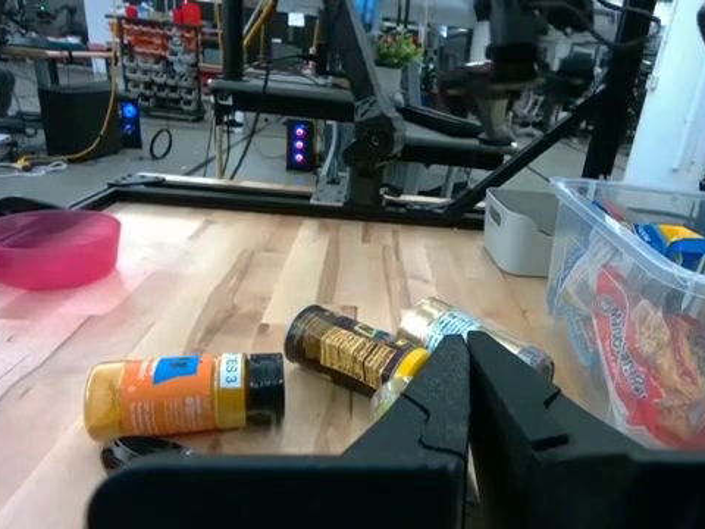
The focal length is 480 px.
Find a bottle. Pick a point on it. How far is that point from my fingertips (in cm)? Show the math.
Where the fingertips would meet: pixel (462, 352), depth ~ 11.0 cm
Bottle: pixel (171, 396), depth ~ 27.8 cm
Forward = object depth - fingertip depth = 27.8 - 11.0 = 16.8 cm
Right of the fingertips ~ -15.6 cm
Down from the fingertips ~ 5.6 cm
Straight-line distance = sqrt(forward**2 + right**2 + down**2) = sqrt(16.8**2 + (-15.6)**2 + 5.6**2) = 23.6 cm
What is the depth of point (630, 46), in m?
0.738
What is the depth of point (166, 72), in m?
4.029
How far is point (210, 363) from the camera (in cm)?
29.7
